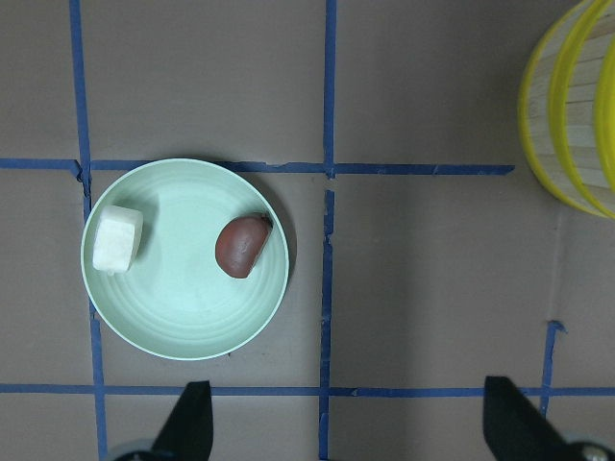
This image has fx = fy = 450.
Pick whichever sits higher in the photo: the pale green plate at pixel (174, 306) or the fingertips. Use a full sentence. The pale green plate at pixel (174, 306) is higher in the photo.
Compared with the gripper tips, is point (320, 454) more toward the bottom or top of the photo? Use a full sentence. Point (320, 454) is nearer the bottom of the photo than the gripper tips.
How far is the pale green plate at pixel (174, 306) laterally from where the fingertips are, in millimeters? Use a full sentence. The lateral move that lines the hand up with the pale green plate at pixel (174, 306) is 154 millimeters left.
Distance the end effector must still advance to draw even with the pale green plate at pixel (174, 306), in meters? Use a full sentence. Counting only the direction the gripper points, the pale green plate at pixel (174, 306) is ahead of the jaw tips by 0.292 meters.
